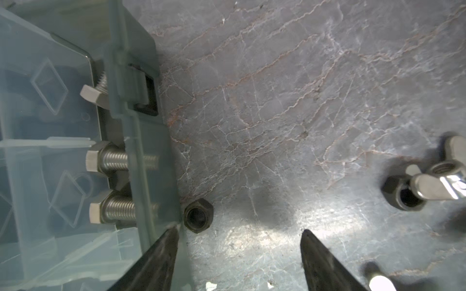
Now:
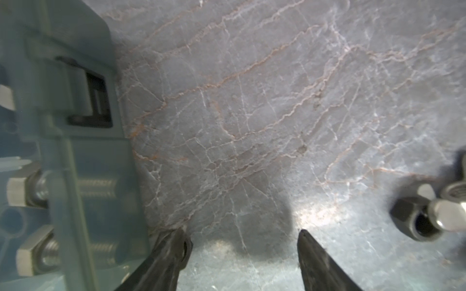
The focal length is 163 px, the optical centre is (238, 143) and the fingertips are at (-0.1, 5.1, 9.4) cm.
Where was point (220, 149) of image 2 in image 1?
[237, 135]
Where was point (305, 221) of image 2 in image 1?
[307, 194]
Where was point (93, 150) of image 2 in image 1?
[148, 130]
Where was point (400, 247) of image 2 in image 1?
[391, 219]
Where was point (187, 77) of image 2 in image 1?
[211, 78]
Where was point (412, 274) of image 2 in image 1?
[403, 244]
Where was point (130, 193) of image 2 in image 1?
[167, 168]
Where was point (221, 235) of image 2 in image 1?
[237, 204]
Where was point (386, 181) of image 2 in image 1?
[377, 162]
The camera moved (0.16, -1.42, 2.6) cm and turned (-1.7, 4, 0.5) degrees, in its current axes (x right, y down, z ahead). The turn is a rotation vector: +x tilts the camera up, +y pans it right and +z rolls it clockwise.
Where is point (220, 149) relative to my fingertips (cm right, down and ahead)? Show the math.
In image 1: (237, 135)
Lens distortion: small
Corrected for the turn = (237, 135) rotated by (1.7, -4, -0.5) degrees = (225, 130)
Parallax in y = 130 - 149 = -19 px
Pixels from centre = 130 - 143 = -13 px
Depth = (focal length × move down - pixels from centre × move ahead) / parallax = (163 × (-1.42) - (-13) × 2.6) / (-19) = (-231.46 - (-33.8)) / (-19) = -197.66 / (-19) = 10.4 cm
Right of the camera = (x - centre x) × depth / focal length = (220 - 238) × 10.4 / 163 = -1.1 cm
Down from the camera = (y - centre y) × depth / focal length = (149 - 143) × 10.4 / 163 = 0.4 cm
From the fingertips = (right, down, depth) - fingertips = (-1.1, 0.4, 10.4) - (-0.1, 5.1, 9.4) = (-1.0, -4.7, 1.0) cm
Between the fingers? no
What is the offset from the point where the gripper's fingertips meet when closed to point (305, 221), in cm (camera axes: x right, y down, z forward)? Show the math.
In image 1: (307, 194)
Lens distortion: small
Corrected for the turn = (307, 194) rotated by (1.7, -4, -0.5) degrees = (294, 187)
Parallax in y = 187 - 221 = -34 px
Pixels from centre = 187 - 143 = 44 px
Depth = (focal length × move down - pixels from centre × move ahead) / parallax = (163 × (-1.42) - 44 × 2.6) / (-34) = (-231.46 - 114.4) / (-34) = -345.86 / (-34) = 10.2 cm
Right of the camera ≈ 4.2 cm
Down from the camera ≈ 4.5 cm
From the fingertips = (right, down, depth) - fingertips = (4.2, 4.5, 10.2) - (-0.1, 5.1, 9.4) = (4.3, -0.6, 0.8) cm
Between the fingers? maybe
